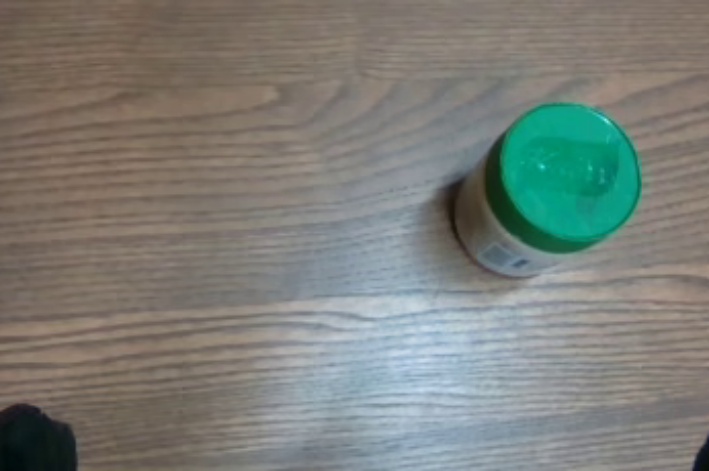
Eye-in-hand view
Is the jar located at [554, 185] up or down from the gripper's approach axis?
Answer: down
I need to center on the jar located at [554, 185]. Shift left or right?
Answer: right
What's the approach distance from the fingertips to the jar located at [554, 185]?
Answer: approx. 19.2 centimeters
